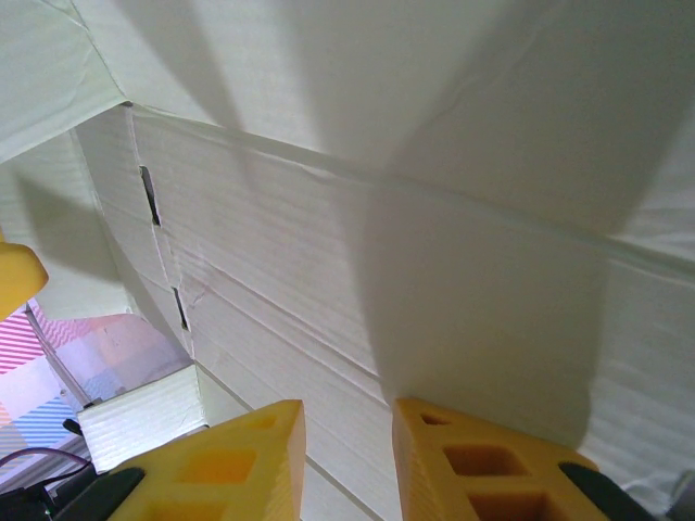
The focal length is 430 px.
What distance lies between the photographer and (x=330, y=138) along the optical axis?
74 mm

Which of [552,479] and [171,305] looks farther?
[171,305]

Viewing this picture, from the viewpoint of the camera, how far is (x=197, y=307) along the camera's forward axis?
0.146 m

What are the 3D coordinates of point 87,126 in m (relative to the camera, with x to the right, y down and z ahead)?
(-0.091, -0.048, 0.150)

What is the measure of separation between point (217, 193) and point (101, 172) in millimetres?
80

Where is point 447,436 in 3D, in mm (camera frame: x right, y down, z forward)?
(18, 30, 72)

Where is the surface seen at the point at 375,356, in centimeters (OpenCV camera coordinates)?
(0.7, 2.0, 8.9)

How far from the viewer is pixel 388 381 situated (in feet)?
0.293

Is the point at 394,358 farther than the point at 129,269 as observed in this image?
No

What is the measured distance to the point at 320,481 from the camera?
0.134 metres

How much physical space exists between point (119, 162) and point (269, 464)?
4.67 inches

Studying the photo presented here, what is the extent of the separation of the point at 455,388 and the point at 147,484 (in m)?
0.052

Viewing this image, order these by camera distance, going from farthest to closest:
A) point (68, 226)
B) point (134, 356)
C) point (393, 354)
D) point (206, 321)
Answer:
1. point (134, 356)
2. point (68, 226)
3. point (206, 321)
4. point (393, 354)

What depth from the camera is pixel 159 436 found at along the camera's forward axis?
198mm

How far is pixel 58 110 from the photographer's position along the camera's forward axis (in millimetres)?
118

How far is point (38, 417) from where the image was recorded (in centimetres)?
68.3

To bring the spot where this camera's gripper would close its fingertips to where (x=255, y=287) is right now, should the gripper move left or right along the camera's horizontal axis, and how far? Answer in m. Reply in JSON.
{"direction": "left", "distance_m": 0.024}

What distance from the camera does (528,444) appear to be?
69 mm

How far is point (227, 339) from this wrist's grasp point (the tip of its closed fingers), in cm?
6.1

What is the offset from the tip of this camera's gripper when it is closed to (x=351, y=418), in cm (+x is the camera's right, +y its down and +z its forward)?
(0.1, 0.4, 1.3)

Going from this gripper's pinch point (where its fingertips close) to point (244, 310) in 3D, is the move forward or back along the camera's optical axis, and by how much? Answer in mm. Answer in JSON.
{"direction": "forward", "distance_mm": 29}

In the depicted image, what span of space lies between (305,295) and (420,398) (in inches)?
1.32

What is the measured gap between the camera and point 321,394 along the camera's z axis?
0.362ft

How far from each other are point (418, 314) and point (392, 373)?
18 millimetres

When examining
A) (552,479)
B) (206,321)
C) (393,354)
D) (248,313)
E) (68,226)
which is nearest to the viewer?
(552,479)

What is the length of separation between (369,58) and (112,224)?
0.148 meters

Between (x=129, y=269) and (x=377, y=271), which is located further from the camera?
(x=129, y=269)
